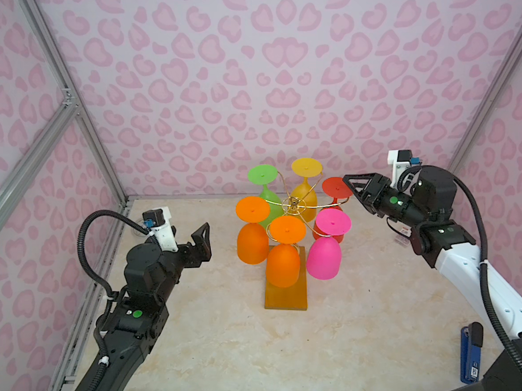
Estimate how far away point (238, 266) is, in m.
1.038
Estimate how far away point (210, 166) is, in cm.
116.7
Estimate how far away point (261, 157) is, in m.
1.135
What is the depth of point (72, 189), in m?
0.978
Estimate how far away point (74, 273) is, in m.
0.993
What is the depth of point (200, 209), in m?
1.212
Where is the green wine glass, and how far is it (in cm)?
(264, 174), 82.3 cm
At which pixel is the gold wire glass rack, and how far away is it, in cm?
(276, 298), 94.7 cm
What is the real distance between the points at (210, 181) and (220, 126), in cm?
23.6
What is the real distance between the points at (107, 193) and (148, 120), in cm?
32.7
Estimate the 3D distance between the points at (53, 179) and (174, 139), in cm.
36.8
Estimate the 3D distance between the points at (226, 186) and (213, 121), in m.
0.266
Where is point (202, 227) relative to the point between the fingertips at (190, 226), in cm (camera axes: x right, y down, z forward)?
3.6, 0.2, -4.8
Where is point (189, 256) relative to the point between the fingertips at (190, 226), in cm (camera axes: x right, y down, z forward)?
1.6, 6.1, -8.7
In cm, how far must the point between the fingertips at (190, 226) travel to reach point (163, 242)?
11.4
